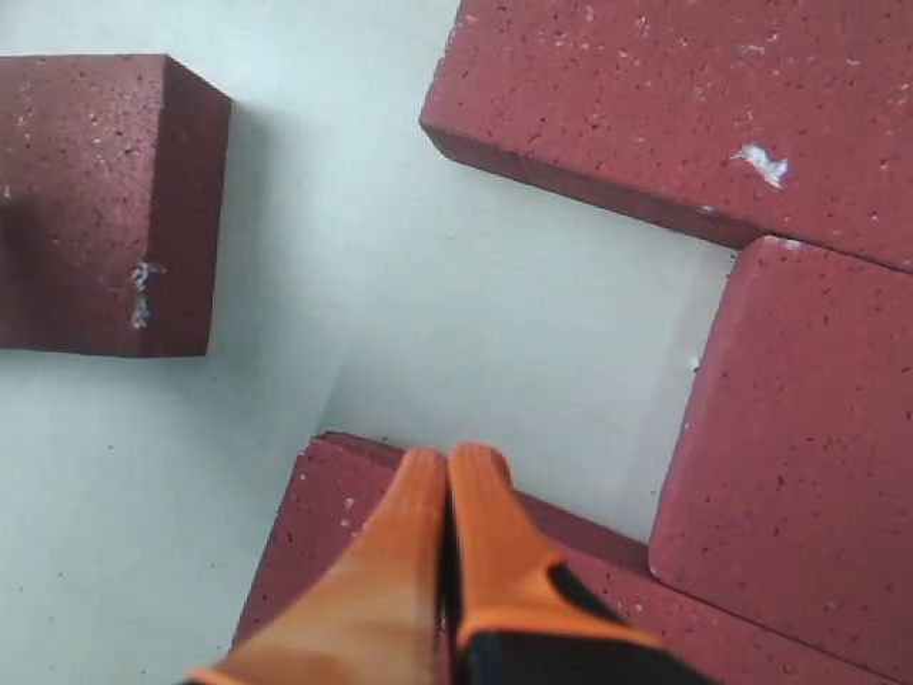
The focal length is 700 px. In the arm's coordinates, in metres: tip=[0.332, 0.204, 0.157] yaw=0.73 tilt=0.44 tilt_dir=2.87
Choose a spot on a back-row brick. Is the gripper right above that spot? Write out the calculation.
Back-row brick: at (307, 565)
Where the gripper would land: (547, 397)
Offset right in the picture ≈ -0.080 m
Offset up in the picture ≈ -0.058 m
Picture right, in the arm's axes = (cos(yaw), sin(yaw)) = (cos(0.73), sin(0.73)) = (0.745, 0.667)
Picture up, in the arm's axes = (-sin(yaw), cos(yaw)) = (-0.667, 0.745)
Move = offset right · picture right + offset up · picture up = -0.080 · (0.745, 0.667) + (-0.058) · (-0.667, 0.745) = (-0.021, -0.097) m
New position = tip + move = (0.332, 0.204) + (-0.021, -0.097) = (0.311, 0.107) m
Distance to move = √((-0.021)² + (-0.097)²) = 0.099 m
Lined up (within 0.02 m)? 0.099 ≥ 0.02, so no
